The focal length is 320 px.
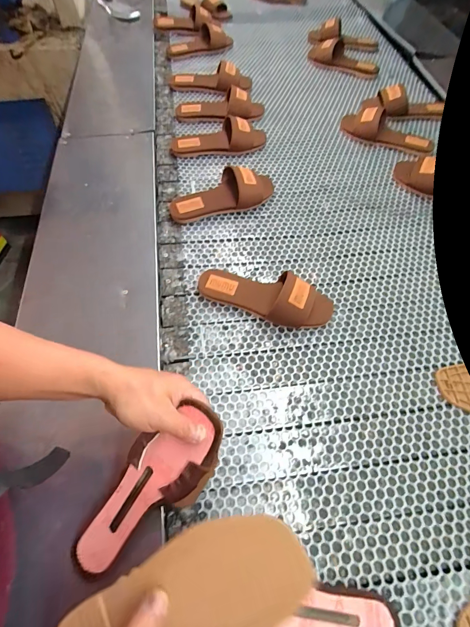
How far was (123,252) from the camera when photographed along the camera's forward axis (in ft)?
2.17

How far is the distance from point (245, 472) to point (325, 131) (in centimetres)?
93.6

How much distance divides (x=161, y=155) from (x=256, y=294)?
20.27 inches

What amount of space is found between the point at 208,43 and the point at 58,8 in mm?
585

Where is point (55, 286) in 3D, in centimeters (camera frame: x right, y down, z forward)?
(-34.8, -5.2, 62.2)

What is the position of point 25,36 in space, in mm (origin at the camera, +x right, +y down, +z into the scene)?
(-774, -1023, 1182)

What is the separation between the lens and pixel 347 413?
19.82 inches

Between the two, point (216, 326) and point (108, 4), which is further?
point (108, 4)

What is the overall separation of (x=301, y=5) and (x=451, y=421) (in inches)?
68.74

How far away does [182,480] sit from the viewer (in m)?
0.36

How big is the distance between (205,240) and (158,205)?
15.8 cm

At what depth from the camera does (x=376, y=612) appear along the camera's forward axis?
0.38 meters

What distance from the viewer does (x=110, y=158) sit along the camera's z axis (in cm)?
81.1

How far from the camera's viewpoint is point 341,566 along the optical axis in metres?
0.41

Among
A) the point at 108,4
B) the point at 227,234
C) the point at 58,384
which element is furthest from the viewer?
the point at 108,4

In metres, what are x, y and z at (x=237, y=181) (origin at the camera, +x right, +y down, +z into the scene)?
(0.006, -0.290, 0.701)

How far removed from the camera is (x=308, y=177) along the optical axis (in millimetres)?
803

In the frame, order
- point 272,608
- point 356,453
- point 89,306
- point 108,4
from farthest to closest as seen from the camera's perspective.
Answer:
point 108,4
point 89,306
point 356,453
point 272,608

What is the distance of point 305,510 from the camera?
0.44m

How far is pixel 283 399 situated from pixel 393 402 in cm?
17.7

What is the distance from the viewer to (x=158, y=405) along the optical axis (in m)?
0.34

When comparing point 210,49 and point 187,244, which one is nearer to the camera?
point 187,244

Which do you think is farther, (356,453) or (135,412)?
(356,453)
